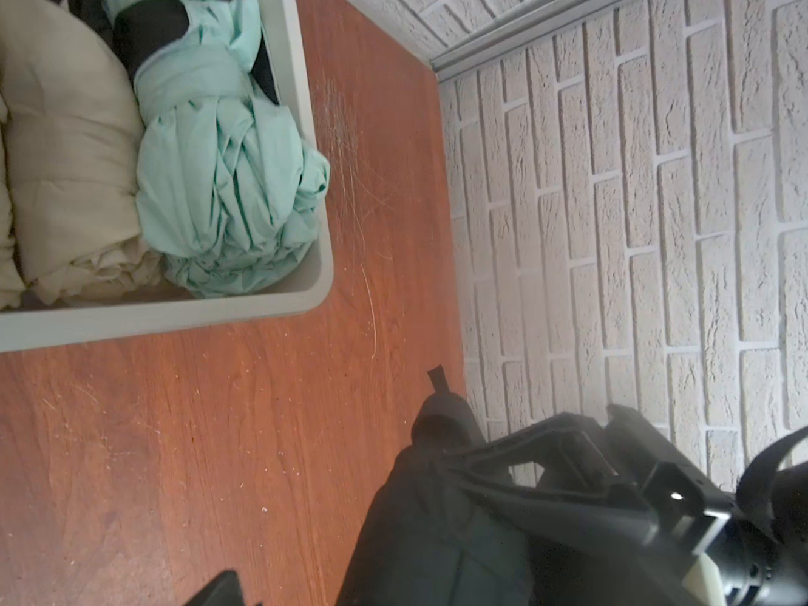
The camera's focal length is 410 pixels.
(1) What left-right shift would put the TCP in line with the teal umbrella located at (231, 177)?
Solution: left: 117 millimeters
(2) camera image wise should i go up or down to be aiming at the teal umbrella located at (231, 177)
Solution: up
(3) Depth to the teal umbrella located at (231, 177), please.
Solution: ~225 millimeters
